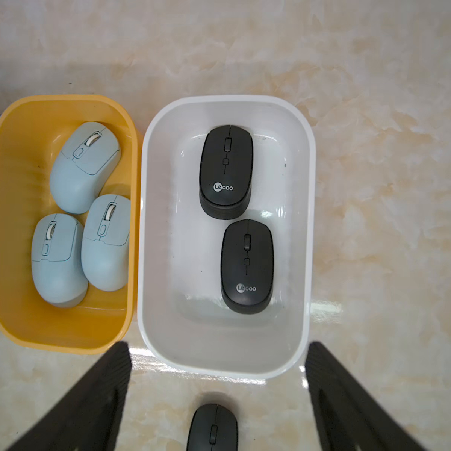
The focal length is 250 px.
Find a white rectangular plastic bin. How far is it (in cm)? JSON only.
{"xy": [205, 339], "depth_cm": 28.7}
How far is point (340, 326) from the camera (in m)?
0.287
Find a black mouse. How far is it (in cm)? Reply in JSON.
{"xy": [227, 154], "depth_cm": 27.4}
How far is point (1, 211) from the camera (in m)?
0.274
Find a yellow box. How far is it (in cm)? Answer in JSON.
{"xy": [39, 121], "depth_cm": 29.1}
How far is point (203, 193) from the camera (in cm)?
27.6
